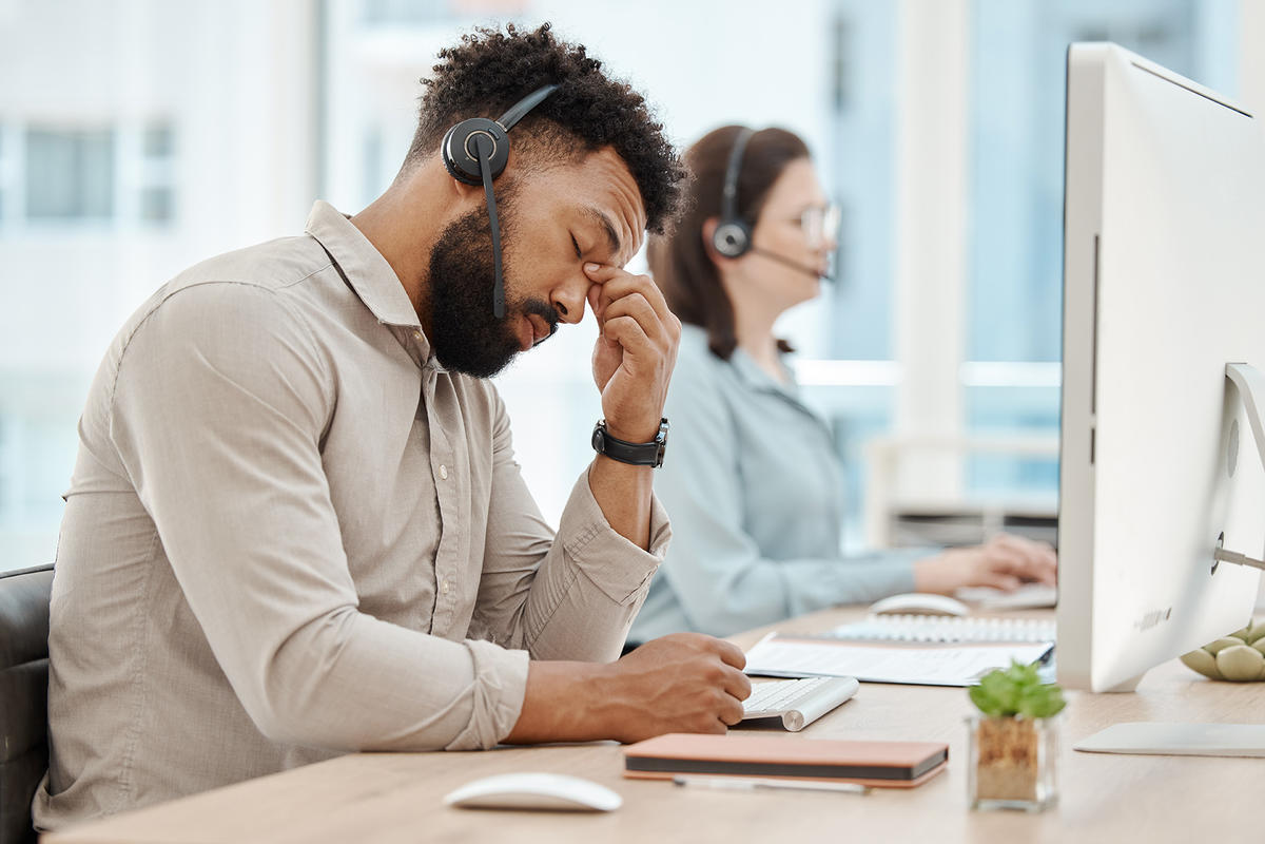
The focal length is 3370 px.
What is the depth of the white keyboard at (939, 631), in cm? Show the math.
Opposite edges: (826, 632), (1056, 631)
Actual size parallel to the image plane ≈ 21.7 cm
Size in pixels = √((1056 - 826)² + (632 - 631)²) = 230 px
Distance from the camera = focal length · actual size / size in pixels = 3370 · 21.7 / 230 = 318.0 cm
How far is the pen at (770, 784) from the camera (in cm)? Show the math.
Opposite edges: (672, 780), (869, 789)
Actual size parallel to the image plane ≈ 13.5 cm
Size in pixels = √((869 - 672)² + (789 - 780)²) = 197 px
Distance from the camera = focal length · actual size / size in pixels = 3370 · 13.5 / 197 = 230.9 cm
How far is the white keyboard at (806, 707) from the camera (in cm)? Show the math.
Opposite edges: (742, 704), (854, 696)
Actual size parallel to the image plane ≈ 8.7 cm
Size in pixels = √((854 - 742)² + (704 - 696)²) = 112 px
Distance from the camera = focal length · actual size / size in pixels = 3370 · 8.7 / 112 = 261.8 cm
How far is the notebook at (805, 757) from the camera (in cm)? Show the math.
Opposite edges: (623, 753), (944, 765)
Actual size parallel to the image plane ≈ 22.3 cm
Size in pixels = √((944 - 623)² + (765 - 753)²) = 321 px
Distance from the camera = focal length · actual size / size in pixels = 3370 · 22.3 / 321 = 234.1 cm
